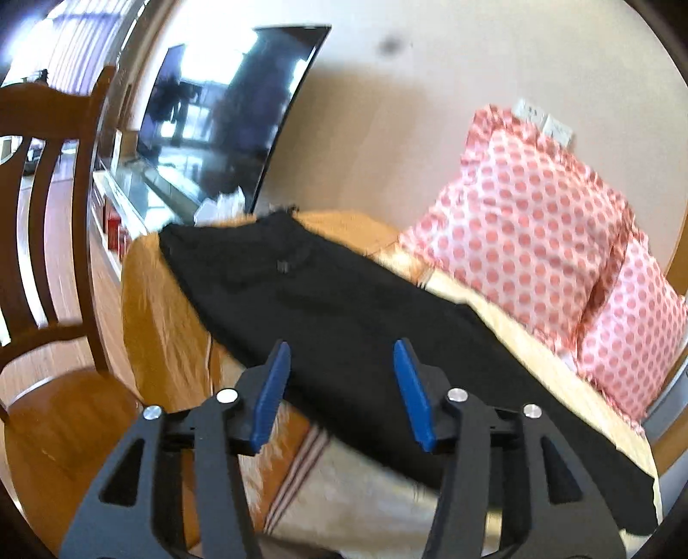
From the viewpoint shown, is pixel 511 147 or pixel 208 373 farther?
pixel 511 147

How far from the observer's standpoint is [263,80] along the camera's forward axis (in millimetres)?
588

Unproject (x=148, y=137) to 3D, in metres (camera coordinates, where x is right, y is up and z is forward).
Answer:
(-1.044, 0.771, 0.965)

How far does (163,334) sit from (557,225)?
69.0 cm

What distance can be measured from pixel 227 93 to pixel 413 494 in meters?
1.030

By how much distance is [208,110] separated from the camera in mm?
714

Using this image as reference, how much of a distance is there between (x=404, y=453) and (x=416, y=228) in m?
0.552

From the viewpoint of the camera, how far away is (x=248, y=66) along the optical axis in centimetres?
59.7

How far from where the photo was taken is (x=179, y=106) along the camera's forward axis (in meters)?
0.792

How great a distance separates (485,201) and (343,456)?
0.536 m

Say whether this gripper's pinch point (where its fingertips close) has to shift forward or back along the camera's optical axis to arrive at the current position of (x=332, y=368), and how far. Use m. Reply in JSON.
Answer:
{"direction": "forward", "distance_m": 0.028}

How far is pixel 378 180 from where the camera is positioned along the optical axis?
2.252ft

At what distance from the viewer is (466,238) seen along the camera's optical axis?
493 mm

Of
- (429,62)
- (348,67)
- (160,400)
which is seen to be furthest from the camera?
(348,67)

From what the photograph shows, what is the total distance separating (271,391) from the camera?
84 millimetres

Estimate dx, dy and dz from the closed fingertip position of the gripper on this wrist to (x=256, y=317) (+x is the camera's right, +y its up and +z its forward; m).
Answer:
(-0.058, 0.011, 0.038)

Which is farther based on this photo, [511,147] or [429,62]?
[429,62]

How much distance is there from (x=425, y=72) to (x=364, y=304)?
2.284 ft

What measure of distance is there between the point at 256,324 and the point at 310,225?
0.292 metres

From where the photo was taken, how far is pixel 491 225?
472 mm

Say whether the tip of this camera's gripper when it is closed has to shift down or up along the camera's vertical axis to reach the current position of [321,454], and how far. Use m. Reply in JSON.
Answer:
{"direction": "down", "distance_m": 0.072}

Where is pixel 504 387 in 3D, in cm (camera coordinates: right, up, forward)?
(16.7, -11.0, 22.2)

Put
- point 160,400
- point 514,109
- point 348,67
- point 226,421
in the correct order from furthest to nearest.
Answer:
point 348,67
point 514,109
point 160,400
point 226,421

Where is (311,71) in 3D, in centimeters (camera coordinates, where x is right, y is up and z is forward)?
(-10.6, 70.6, 67.4)

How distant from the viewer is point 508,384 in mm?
227

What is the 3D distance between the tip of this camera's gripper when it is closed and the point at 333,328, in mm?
65

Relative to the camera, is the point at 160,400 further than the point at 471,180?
No
